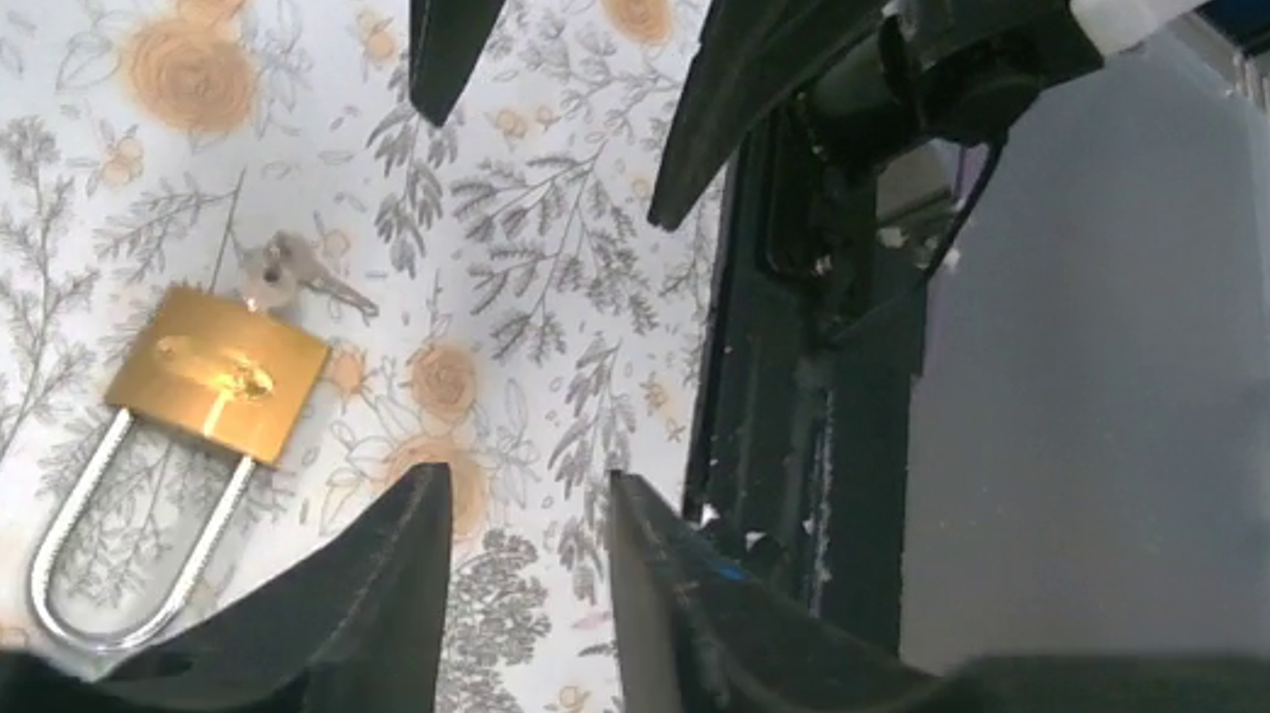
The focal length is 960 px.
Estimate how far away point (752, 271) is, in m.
0.452
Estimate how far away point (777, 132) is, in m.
0.473
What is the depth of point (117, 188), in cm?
31.6
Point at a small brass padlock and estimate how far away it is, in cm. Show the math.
Pixel: (217, 371)
Edge pixels: (81, 648), (251, 308)
Size in pixels = √((251 - 81)² + (648 - 308)²) = 380 px
True size ≈ 11.4 cm
Depth = focal length · true size / size in pixels = 960 · 11.4 / 380 = 28.8 cm
